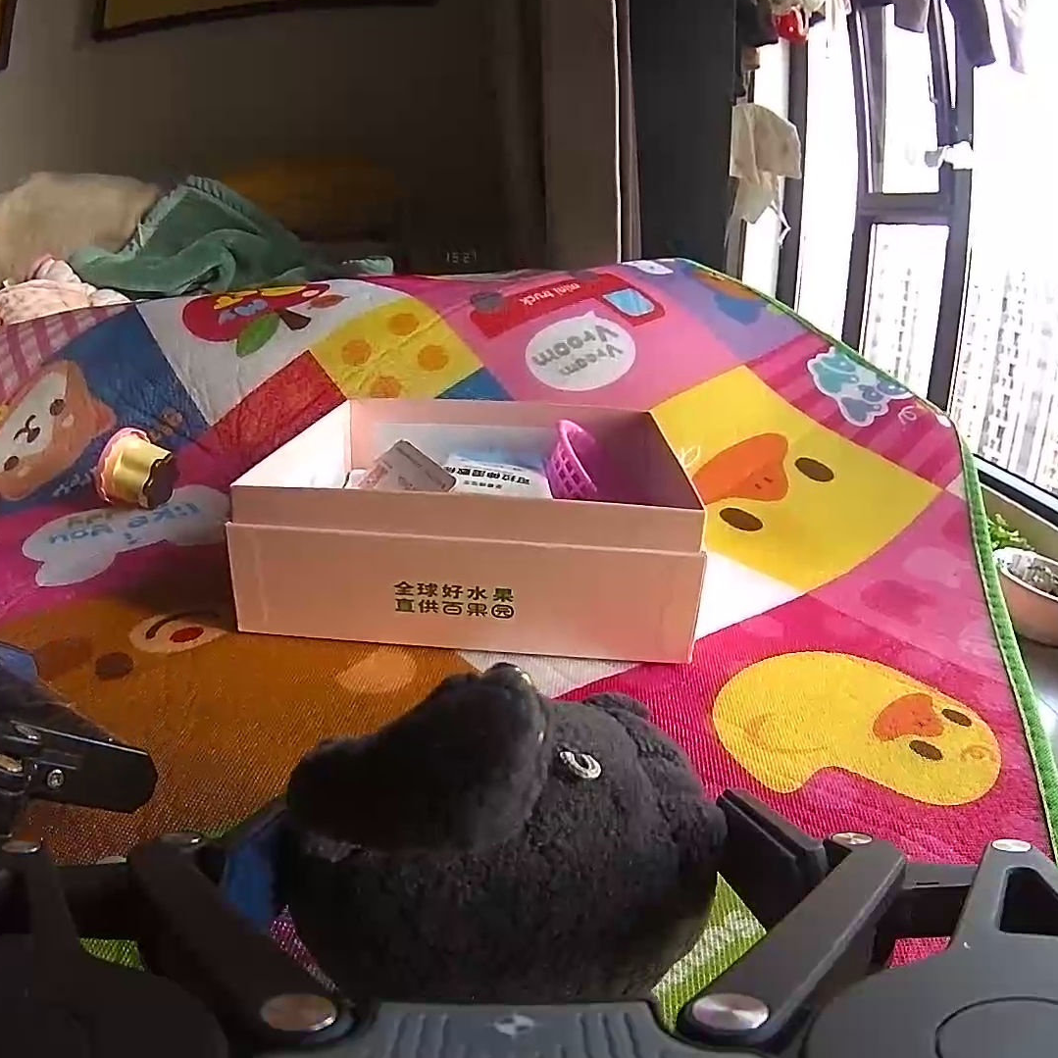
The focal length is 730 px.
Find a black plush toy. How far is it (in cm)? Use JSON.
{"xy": [435, 835], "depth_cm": 9.7}
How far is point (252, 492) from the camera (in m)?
0.284
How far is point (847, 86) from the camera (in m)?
2.398
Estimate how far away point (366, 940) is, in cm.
9.9
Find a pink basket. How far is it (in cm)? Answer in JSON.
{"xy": [578, 450], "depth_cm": 42.1}
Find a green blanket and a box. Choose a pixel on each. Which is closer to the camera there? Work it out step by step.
Green blanket: pixel (201, 238), depth ≈ 90.7 cm
Box: pixel (327, 561), depth ≈ 29.4 cm
Depths: 29.4 < 90.7
Closer to the camera: box
